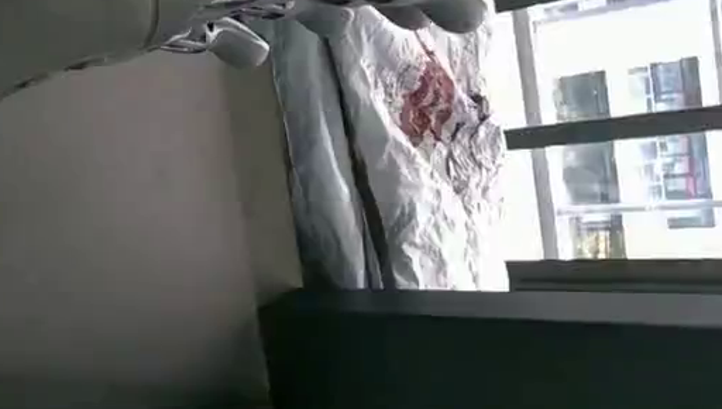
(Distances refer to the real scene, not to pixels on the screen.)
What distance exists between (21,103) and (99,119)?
33 millimetres

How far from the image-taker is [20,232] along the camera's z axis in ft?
0.66

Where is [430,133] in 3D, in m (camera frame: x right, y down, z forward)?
(0.046, -0.048, 0.405)

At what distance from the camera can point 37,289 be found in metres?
0.21

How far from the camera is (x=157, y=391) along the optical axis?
0.834 feet

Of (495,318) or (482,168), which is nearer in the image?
(495,318)

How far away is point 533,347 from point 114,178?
7.06 inches

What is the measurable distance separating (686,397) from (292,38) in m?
0.26

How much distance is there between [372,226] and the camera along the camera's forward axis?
35.5 centimetres

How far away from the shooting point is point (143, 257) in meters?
0.25

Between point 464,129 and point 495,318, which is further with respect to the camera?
point 464,129

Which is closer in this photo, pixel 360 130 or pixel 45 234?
pixel 45 234

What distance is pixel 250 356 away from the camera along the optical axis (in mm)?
310

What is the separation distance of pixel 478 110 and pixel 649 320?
0.23 meters

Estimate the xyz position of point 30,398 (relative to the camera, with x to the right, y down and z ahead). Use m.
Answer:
(-0.111, 0.065, 0.203)

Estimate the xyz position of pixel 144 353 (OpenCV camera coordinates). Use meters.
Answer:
(-0.089, 0.061, 0.249)

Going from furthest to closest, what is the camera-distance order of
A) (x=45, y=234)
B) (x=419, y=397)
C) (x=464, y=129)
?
(x=464, y=129) → (x=419, y=397) → (x=45, y=234)

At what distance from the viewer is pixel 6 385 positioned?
0.638ft

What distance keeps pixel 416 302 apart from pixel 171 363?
0.11m

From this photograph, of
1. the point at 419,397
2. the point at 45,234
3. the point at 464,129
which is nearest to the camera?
the point at 45,234

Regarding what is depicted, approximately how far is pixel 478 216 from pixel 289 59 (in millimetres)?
181

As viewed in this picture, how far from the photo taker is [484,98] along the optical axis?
44.6cm

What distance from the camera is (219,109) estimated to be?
30.0cm
